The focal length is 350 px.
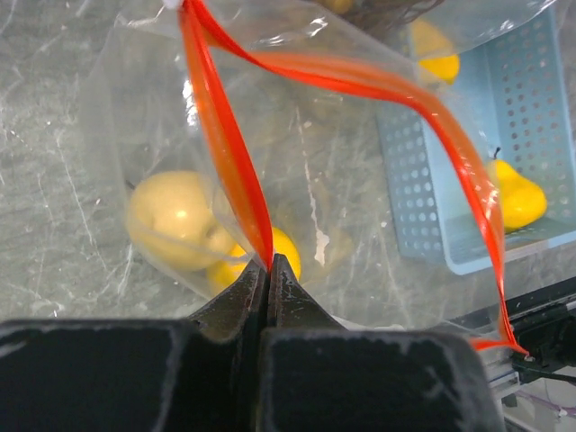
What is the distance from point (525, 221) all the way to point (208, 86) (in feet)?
1.367

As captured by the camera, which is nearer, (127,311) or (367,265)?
(127,311)

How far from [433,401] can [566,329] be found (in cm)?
60.2

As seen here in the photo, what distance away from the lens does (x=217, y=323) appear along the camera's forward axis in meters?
0.074

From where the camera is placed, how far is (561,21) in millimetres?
527

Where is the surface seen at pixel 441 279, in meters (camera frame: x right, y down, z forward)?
(0.190, 0.075, 0.431)

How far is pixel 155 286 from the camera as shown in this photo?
31.8cm

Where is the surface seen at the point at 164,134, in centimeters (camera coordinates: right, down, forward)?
(-11.4, -7.8, 32.5)

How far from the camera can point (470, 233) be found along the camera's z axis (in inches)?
17.16

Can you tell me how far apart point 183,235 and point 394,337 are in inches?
10.55

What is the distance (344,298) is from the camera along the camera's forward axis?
384 millimetres

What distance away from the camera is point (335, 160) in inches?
15.18

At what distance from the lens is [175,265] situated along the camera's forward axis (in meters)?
0.305

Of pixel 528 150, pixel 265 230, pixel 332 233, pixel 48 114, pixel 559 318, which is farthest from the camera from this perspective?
pixel 559 318

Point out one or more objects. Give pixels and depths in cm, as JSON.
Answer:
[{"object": "bag", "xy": [342, 207], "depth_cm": 38.6}]

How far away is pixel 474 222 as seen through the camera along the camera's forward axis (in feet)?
1.454

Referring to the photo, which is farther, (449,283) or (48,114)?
(449,283)

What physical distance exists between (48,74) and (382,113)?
320 millimetres
